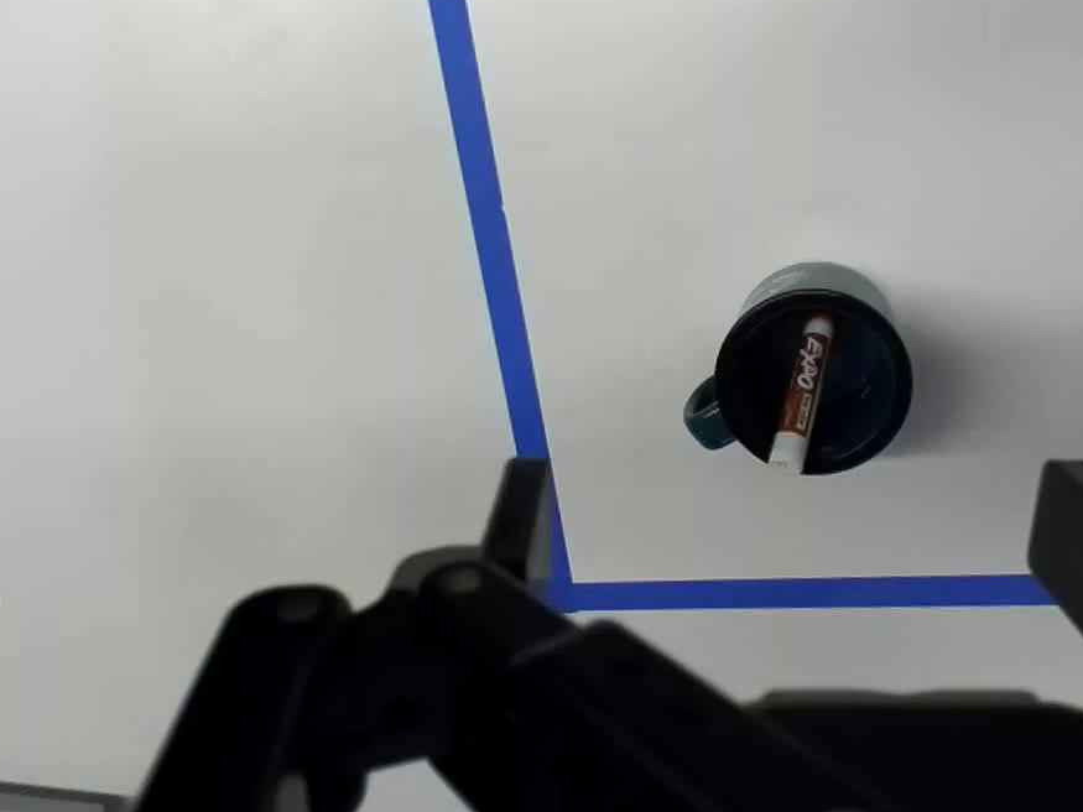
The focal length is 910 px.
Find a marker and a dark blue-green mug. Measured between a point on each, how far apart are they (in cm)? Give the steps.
Marker: pixel (787, 454), depth ≈ 47.7 cm
Dark blue-green mug: pixel (738, 399), depth ≈ 49.2 cm
Gap in the image plane ≈ 3.8 cm
Depth gap = 49.2 − 47.7 = 1.5 cm
Straight-line distance = √(gap in the image plane² + depth gap²) = √(3.8² + 1.5²) = 4.1 cm
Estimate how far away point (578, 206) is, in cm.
56.2
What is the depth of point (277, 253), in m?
0.62
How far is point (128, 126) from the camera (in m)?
0.60
